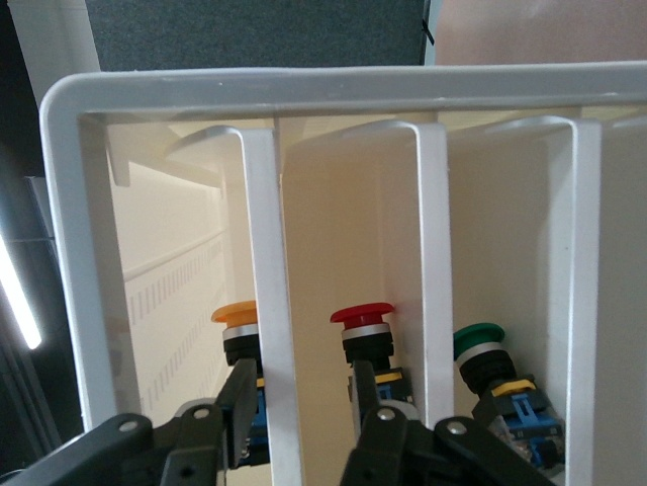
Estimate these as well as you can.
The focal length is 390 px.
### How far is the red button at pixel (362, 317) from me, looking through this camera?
That's 226mm.

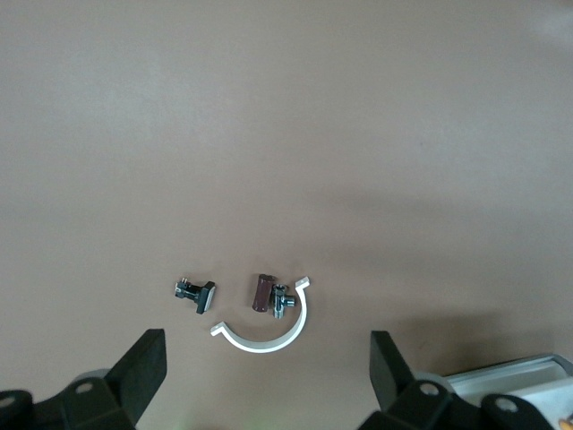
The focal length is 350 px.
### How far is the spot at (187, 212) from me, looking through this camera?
That's 593mm.

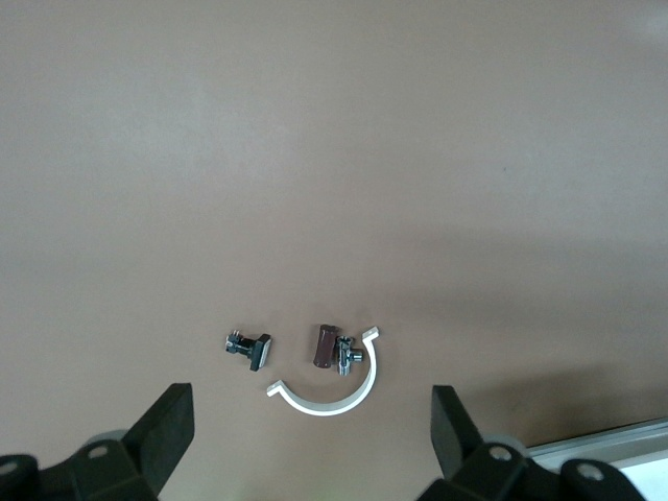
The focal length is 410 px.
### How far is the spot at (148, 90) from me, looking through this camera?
That's 569mm.

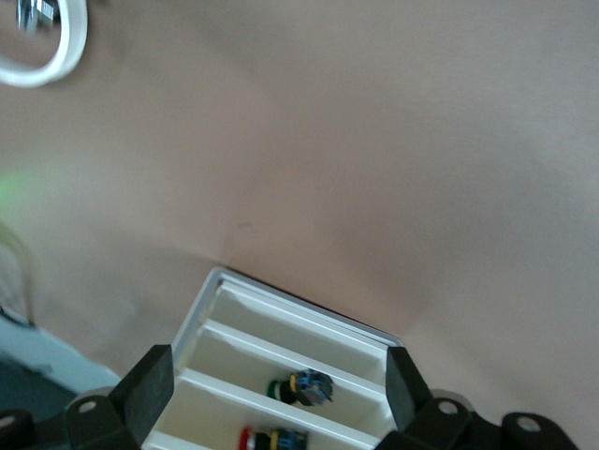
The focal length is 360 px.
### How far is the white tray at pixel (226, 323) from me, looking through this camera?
That's 470mm.

